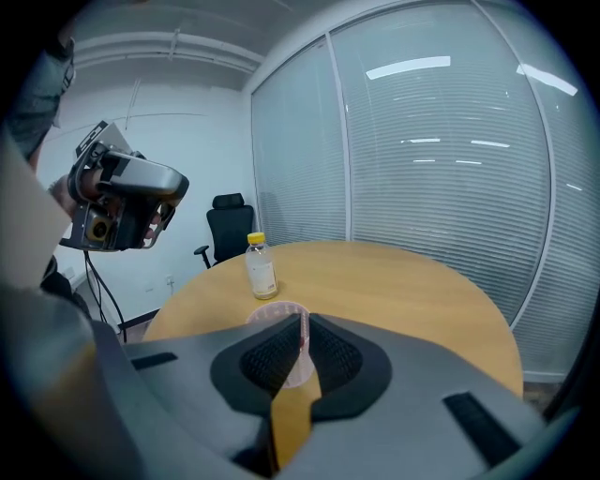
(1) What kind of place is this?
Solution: It looks like an office or meeting room with glass partition walls.
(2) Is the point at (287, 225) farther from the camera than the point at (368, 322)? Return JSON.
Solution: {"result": true}
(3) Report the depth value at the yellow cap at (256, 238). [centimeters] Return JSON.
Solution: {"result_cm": 32.8}
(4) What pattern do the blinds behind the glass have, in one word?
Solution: Stripes
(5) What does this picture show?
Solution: A gripper's dark jaws reach over a round wooden table with a yellow-capped bottle and a pinkish round container on it, while another gripper device is held up at the left.
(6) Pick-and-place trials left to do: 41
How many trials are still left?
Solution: 41 trials
